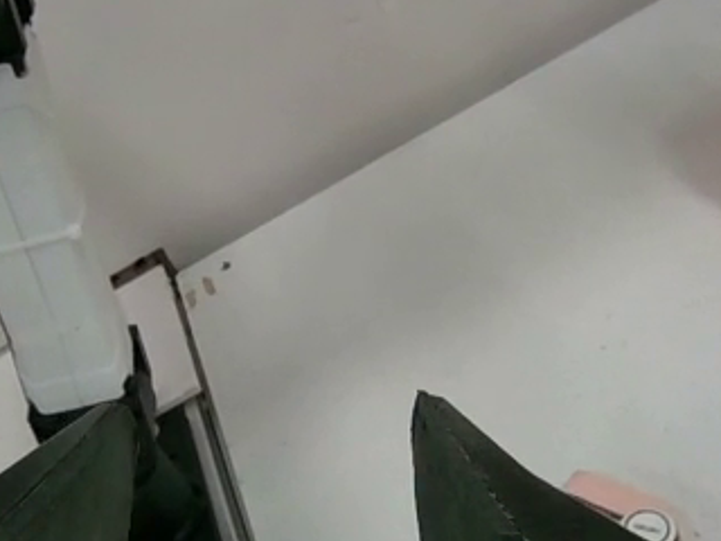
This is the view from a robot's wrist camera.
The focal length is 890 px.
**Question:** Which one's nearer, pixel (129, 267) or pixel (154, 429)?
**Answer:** pixel (154, 429)

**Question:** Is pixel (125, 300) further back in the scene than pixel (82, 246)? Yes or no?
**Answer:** Yes.

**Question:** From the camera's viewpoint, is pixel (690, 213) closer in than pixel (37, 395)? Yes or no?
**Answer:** No.

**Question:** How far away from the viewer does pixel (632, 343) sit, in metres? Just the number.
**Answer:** 0.544

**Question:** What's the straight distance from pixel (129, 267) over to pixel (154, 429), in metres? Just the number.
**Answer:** 0.333

